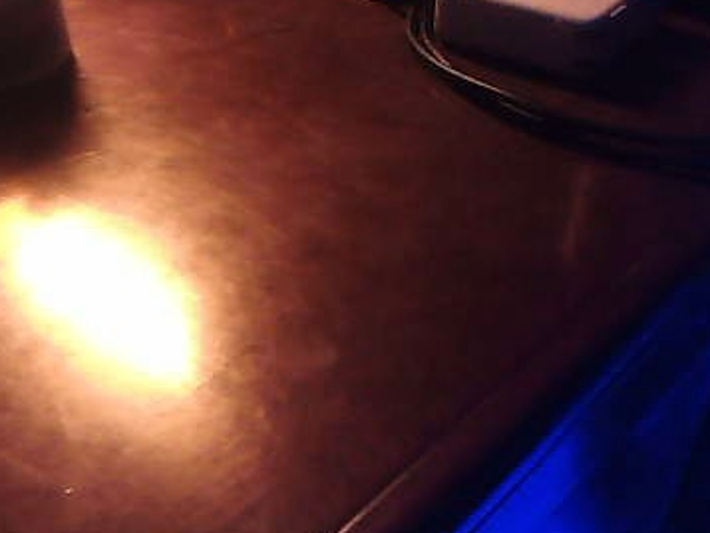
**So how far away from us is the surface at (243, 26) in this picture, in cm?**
45.5

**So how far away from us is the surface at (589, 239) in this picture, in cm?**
31.5

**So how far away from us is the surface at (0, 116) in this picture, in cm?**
38.3

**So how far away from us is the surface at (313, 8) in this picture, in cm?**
47.3

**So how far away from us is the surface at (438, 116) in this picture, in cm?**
38.3

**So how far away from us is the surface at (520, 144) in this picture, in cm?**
36.5

